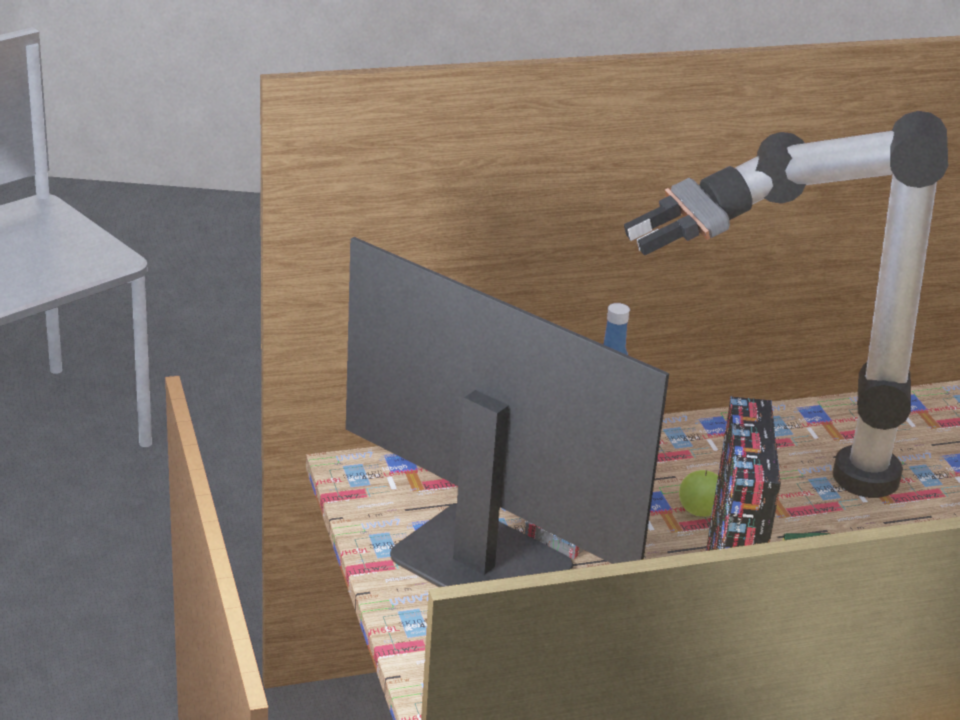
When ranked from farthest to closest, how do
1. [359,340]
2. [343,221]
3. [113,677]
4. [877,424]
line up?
[113,677]
[343,221]
[877,424]
[359,340]

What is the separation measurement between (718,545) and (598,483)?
184 millimetres

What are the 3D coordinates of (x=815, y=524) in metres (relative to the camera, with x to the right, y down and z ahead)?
(0.495, 0.243, 2.648)

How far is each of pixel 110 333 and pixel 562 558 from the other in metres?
2.158

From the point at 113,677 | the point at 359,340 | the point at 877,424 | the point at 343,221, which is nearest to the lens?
the point at 359,340

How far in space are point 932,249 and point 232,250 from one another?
84.09 inches

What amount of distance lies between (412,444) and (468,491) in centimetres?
12.3

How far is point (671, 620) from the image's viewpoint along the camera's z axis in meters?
2.083

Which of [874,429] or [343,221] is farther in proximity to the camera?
[343,221]

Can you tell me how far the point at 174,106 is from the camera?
4.957m

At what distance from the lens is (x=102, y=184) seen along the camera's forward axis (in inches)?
199.52

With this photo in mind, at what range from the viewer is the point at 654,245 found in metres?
2.606

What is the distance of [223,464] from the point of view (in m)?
3.960

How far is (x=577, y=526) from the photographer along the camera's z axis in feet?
7.776

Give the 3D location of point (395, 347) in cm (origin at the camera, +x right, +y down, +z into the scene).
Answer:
(-11.6, -1.7, 245.1)

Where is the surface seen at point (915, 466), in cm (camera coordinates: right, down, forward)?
(67.8, 16.6, 279.2)

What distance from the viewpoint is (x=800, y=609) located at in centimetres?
213.4

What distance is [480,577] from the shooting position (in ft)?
8.133

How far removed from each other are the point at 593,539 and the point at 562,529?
50 millimetres

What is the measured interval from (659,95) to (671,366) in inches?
21.25

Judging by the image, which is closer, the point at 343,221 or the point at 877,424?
the point at 877,424

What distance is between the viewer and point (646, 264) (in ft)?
10.144

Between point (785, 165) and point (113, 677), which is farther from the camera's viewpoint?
point (113, 677)
